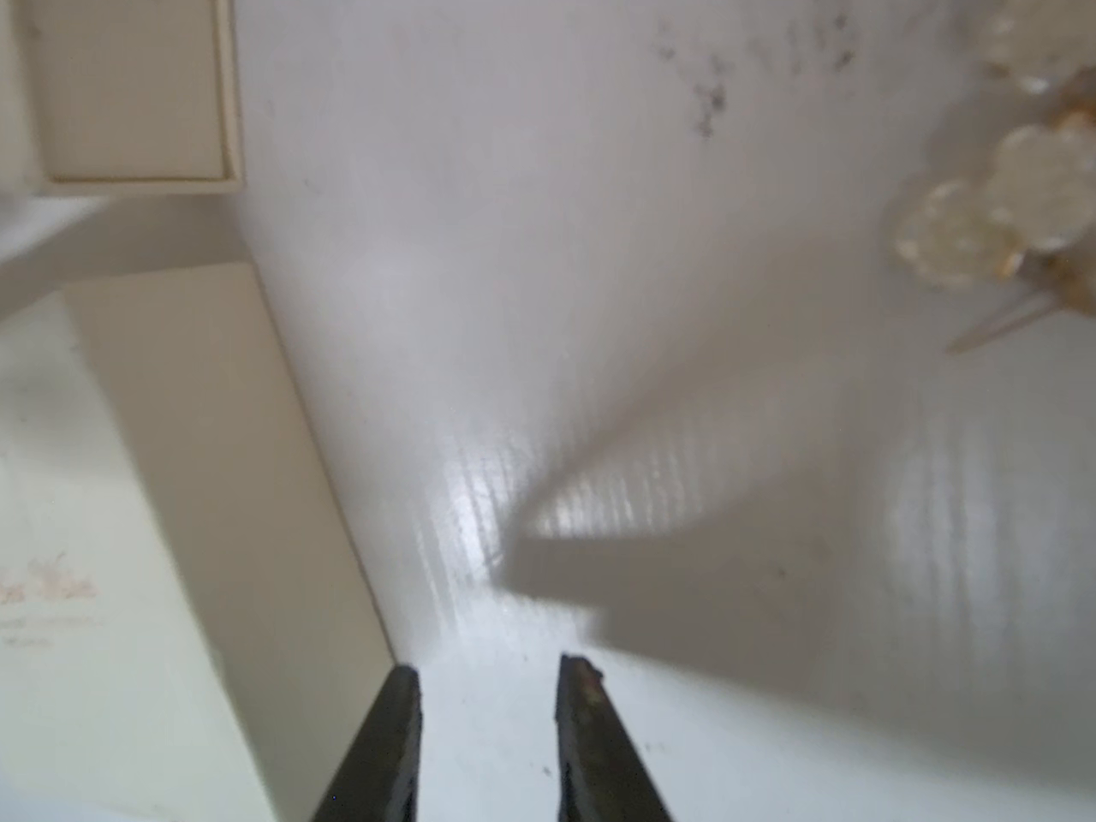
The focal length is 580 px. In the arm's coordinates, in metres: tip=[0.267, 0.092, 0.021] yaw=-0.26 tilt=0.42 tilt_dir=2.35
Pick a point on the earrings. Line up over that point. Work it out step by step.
Earrings: at (1049, 163)
Where the gripper would land: (500, 648)
Gap right in the picture ~ 0.063 m
Gap up in the picture ~ 0.078 m
Picture right, in the arm's axes = (cos(yaw), sin(yaw)) = (cos(-0.26), sin(-0.26)) = (0.966, -0.257)
Picture up, in the arm's axes = (-sin(yaw), cos(yaw)) = (0.257, 0.966)
Move = gap right * picture right + gap up * picture up = 0.063 * (0.966, -0.257) + 0.078 * (0.257, 0.966) = (0.081, 0.059) m
Target = tip + move = (0.267, 0.092) + (0.081, 0.059) = (0.348, 0.151) m
Length of the move = sqrt(0.081**2 + 0.059**2) = 0.100 m
Already lined up (within 0.02 m)? 0.100 >= 0.02, so no
